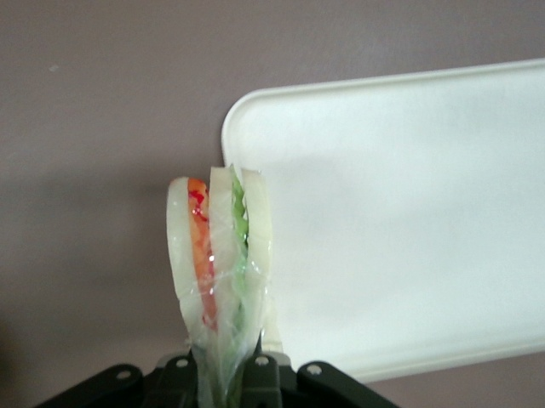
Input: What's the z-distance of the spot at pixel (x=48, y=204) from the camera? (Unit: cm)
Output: Somewhere near 25.8 cm.
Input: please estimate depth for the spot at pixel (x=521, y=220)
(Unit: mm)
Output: The spot at pixel (x=521, y=220) sits about 299 mm away.
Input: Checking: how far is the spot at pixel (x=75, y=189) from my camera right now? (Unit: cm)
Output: The spot at pixel (x=75, y=189) sits about 25.8 cm away.
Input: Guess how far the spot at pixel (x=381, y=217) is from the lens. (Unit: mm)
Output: About 286 mm from the camera.
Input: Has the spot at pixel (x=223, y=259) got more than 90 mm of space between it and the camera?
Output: yes
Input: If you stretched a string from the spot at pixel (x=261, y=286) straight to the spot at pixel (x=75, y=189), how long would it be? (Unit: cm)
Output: My estimate is 19.7 cm.
